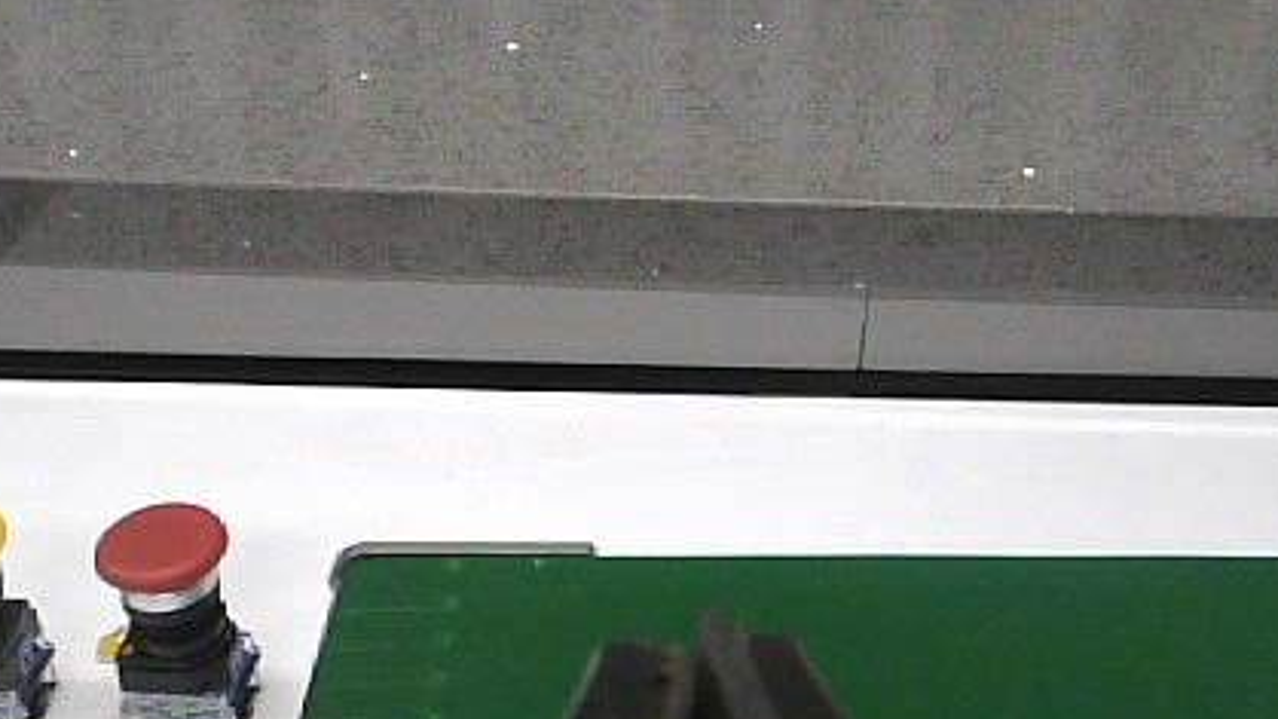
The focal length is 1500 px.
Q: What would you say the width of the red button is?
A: about 37 millimeters
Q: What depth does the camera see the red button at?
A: about 453 millimeters
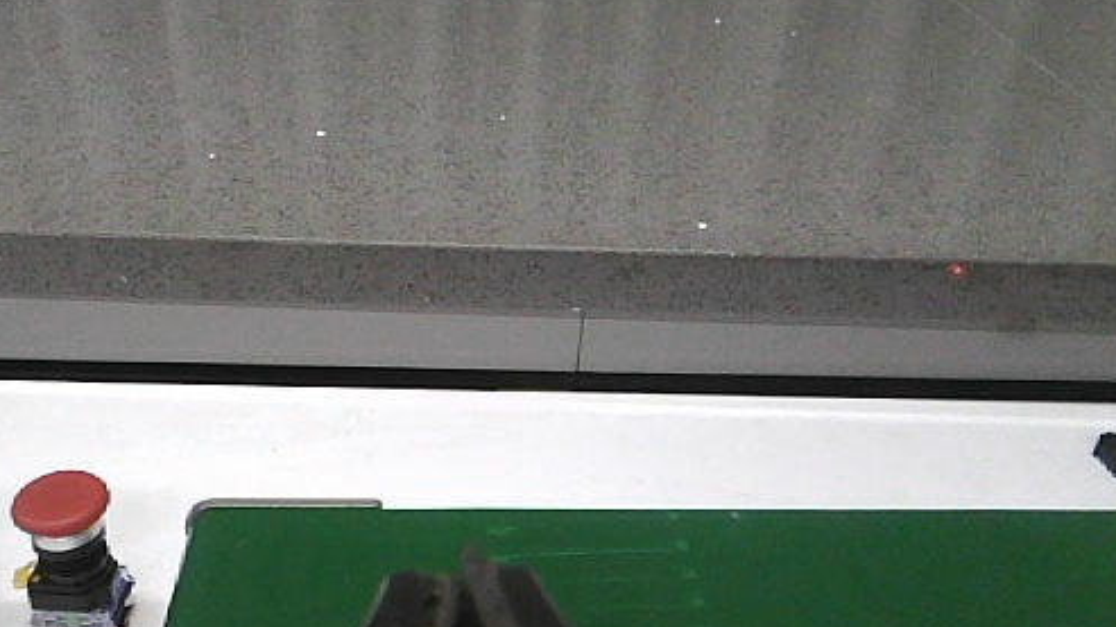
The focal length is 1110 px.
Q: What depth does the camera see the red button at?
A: about 455 millimeters
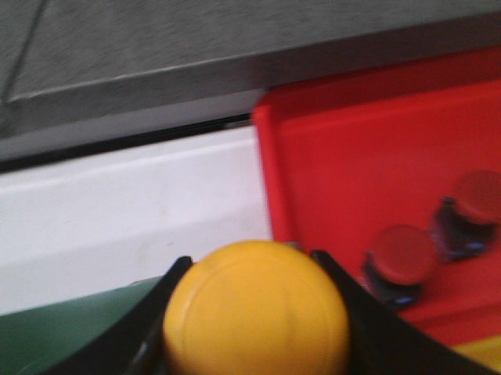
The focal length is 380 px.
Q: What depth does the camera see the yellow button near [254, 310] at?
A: about 78 millimeters
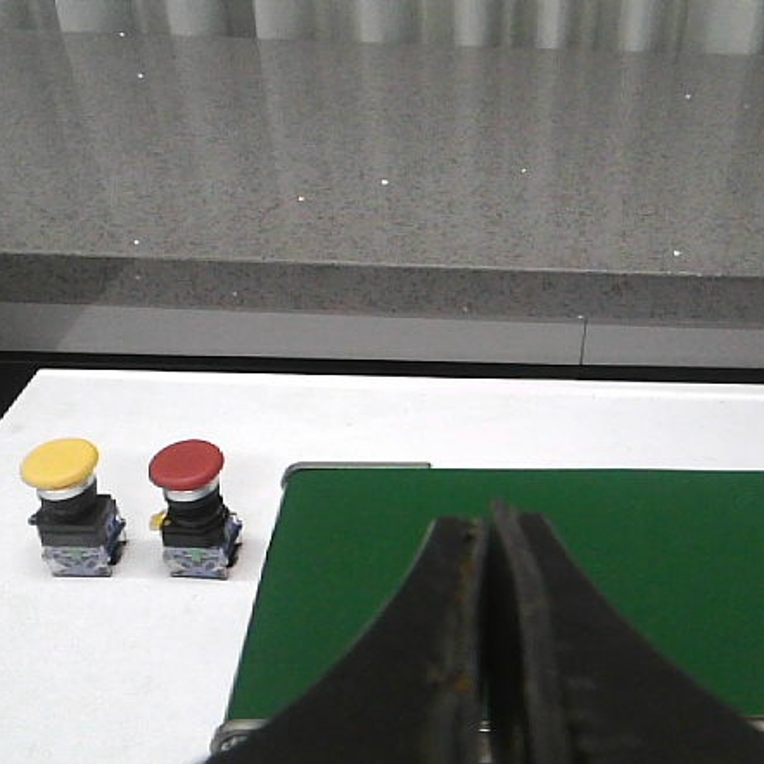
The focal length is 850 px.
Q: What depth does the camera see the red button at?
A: about 449 millimeters
